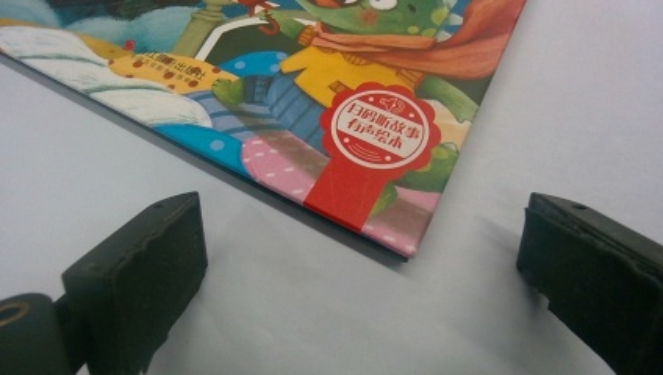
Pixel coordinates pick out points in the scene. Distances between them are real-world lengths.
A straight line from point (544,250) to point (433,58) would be 0.078 m long.
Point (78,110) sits 0.120 m from the camera.
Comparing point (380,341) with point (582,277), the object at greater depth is point (380,341).
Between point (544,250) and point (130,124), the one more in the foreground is point (544,250).
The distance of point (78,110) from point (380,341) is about 0.127 m.
